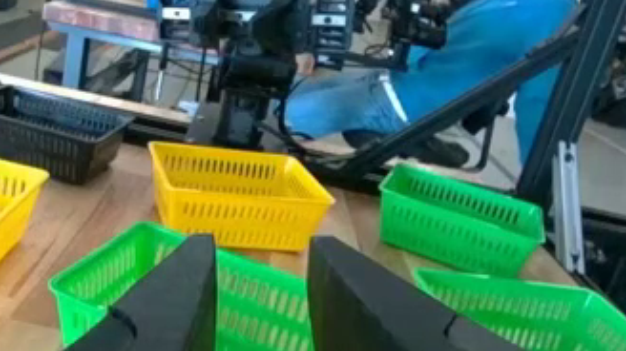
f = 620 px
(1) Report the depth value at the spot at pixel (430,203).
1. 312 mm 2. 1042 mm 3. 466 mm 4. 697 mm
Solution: 4
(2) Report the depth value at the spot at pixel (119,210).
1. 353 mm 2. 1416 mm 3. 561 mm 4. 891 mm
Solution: 3
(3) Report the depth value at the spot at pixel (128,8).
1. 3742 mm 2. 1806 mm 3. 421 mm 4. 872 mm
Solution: 2
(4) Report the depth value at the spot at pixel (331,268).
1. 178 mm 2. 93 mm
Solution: 2
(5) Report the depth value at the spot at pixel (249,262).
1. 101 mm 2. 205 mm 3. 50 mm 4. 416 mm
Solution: 4
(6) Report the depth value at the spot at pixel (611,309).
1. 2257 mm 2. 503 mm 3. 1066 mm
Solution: 2
